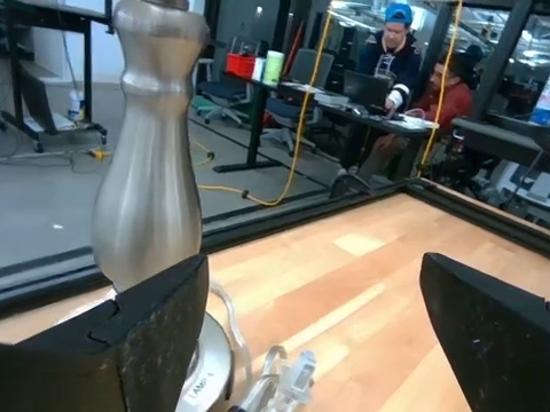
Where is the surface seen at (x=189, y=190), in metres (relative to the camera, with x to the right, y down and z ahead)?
(-0.043, -0.008, 0.190)

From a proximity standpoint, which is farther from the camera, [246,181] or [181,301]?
[246,181]

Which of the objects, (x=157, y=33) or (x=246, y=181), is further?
(x=246, y=181)

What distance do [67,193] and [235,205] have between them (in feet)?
3.255

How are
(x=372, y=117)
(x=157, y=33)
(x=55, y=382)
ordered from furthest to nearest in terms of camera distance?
(x=372, y=117) > (x=157, y=33) > (x=55, y=382)

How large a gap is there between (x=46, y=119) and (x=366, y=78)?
2.282m

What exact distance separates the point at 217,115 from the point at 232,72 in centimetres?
149.3

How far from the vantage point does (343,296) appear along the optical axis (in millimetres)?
412

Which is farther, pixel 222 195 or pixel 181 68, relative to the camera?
pixel 222 195

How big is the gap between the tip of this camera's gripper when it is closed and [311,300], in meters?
0.300

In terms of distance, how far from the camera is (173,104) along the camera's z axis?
169mm

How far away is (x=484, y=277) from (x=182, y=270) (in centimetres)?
7.2

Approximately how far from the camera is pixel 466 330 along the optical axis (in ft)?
0.266

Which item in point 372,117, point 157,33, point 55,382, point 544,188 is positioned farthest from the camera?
point 544,188

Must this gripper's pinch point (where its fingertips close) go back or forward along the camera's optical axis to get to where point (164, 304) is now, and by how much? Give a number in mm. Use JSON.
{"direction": "back", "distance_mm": 32}

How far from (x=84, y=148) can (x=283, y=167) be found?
62.14 inches

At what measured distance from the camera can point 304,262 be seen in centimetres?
46.2

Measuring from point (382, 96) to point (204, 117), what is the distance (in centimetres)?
239.3

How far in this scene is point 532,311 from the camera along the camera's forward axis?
0.219ft

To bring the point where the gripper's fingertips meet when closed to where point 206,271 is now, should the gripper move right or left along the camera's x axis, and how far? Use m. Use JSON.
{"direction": "left", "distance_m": 0.031}

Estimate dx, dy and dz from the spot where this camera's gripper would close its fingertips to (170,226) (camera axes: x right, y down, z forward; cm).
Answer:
(-6.4, -1.0, 7.5)

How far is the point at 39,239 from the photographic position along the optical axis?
1.751 meters

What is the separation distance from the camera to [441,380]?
1.065 feet

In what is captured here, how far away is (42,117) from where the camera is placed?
274.0 centimetres

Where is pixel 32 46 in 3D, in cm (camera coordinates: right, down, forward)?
(-236.5, -156.1, 364.3)

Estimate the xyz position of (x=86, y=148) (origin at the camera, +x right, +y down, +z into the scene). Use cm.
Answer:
(-145.8, -44.8, 288.8)

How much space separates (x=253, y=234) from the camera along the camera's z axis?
0.495 metres
